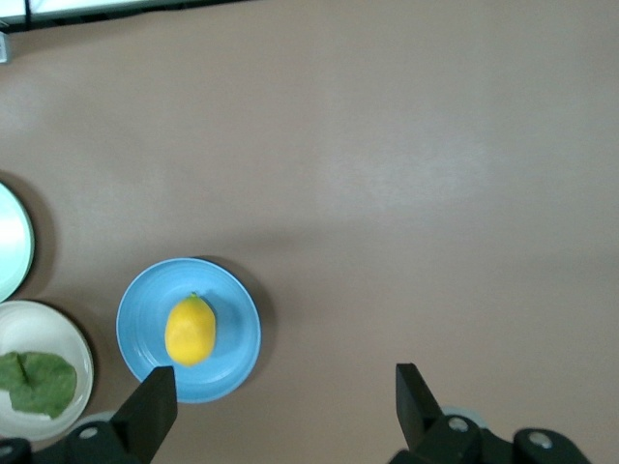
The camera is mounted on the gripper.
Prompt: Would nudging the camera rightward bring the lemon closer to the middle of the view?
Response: no

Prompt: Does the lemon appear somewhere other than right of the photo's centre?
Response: yes

